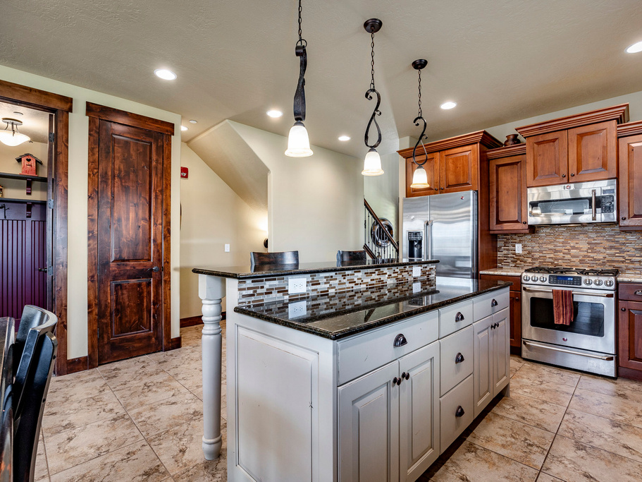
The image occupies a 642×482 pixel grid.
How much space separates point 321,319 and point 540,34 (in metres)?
2.56

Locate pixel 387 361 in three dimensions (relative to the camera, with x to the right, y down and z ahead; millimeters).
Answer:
(273, 494, 1335)

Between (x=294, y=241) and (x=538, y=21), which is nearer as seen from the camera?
(x=538, y=21)

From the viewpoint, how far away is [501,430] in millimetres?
2043

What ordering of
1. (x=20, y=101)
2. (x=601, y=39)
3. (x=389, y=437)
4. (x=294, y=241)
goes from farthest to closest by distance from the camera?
(x=294, y=241), (x=20, y=101), (x=601, y=39), (x=389, y=437)

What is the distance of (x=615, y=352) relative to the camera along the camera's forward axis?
9.13 ft

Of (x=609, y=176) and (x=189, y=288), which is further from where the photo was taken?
(x=189, y=288)

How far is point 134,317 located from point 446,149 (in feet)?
13.2

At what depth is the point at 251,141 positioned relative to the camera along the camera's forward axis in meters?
4.20

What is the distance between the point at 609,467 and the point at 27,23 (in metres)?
4.44

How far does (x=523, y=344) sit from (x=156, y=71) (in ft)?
14.1

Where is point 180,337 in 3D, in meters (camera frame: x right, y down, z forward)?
(-1.65, 1.14, 3.89)

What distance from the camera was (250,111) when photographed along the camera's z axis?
370 centimetres

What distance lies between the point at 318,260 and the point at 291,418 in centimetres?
381

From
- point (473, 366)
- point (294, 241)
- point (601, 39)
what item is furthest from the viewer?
point (294, 241)

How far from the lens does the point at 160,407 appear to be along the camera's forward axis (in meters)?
2.40

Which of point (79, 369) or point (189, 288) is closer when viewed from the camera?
point (79, 369)

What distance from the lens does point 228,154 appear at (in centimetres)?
449

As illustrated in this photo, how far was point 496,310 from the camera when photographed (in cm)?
226

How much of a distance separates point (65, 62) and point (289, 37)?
1.90 metres

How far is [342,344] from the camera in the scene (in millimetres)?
1146

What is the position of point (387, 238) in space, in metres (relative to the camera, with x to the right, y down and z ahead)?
(1.21, -0.05, 5.91)

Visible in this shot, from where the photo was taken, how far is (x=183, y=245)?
15.2 ft
